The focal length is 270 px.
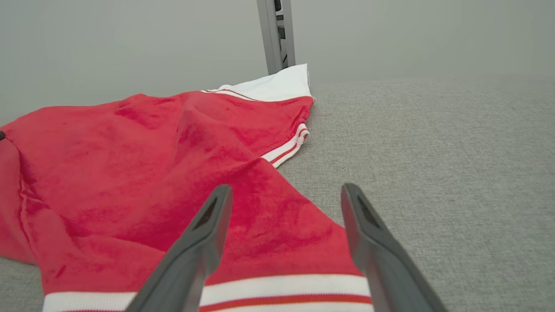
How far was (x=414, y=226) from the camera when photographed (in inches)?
6.11

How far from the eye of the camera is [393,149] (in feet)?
0.709

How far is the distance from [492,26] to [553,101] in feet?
1.239

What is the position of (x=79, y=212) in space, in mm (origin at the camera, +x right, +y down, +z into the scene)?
(-139, 40, 189)

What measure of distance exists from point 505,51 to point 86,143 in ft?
2.519

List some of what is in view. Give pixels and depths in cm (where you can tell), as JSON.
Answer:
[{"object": "striped band", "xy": [283, 294]}, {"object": "grey metal post", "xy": [272, 10], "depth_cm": 58.3}]

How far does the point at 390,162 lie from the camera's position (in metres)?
0.203

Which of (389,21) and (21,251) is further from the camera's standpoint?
(389,21)

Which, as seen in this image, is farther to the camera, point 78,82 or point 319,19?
point 78,82

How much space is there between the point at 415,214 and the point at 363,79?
54.2cm

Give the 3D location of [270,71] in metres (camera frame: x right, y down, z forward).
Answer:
(-0.017, -0.199, 0.653)

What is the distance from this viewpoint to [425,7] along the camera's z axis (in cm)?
54.3

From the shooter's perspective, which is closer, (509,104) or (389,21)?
(509,104)

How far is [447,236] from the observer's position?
148 mm

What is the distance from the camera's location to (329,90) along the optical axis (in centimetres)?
34.0

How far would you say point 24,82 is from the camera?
0.717 m

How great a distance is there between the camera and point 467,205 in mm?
164

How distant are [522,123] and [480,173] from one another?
0.098m
